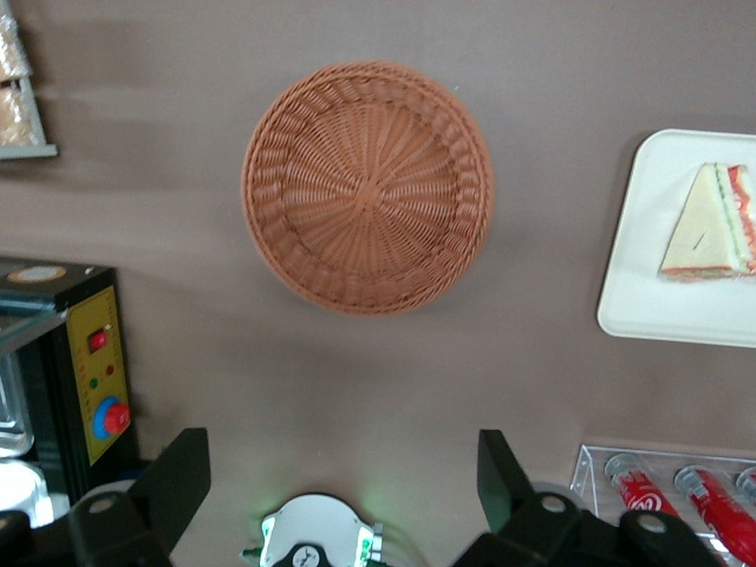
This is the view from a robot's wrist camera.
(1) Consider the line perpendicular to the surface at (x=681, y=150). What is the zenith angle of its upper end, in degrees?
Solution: 2
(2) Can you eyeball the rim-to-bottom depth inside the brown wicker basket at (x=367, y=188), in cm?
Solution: 4.6
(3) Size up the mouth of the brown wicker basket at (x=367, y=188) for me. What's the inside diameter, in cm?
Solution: 27.3
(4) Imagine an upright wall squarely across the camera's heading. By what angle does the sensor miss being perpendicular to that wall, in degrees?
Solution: 19
